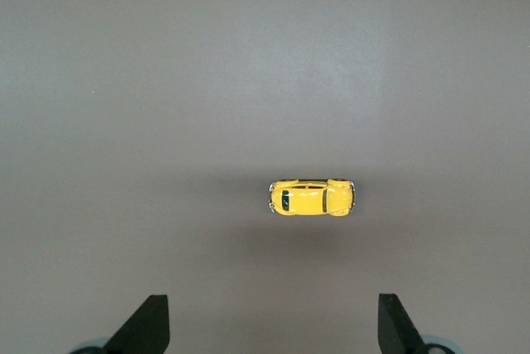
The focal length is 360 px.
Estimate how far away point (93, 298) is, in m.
0.513
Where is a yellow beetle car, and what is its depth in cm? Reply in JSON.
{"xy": [292, 197], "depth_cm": 42.7}
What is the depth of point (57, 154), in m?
0.477
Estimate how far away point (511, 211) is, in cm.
47.6
